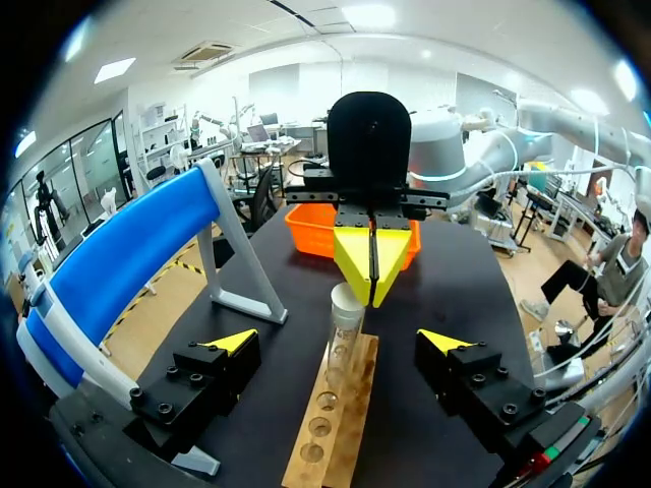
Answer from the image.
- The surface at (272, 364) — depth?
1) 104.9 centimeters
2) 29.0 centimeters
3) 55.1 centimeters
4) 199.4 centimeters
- 2
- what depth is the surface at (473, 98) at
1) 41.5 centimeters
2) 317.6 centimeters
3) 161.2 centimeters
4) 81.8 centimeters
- 2
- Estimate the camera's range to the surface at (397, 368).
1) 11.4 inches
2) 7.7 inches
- 1
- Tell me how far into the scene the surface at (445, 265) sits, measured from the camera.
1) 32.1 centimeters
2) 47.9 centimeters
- 2
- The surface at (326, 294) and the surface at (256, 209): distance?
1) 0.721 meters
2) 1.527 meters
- 1
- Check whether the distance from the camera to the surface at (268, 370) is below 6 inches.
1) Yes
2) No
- 2
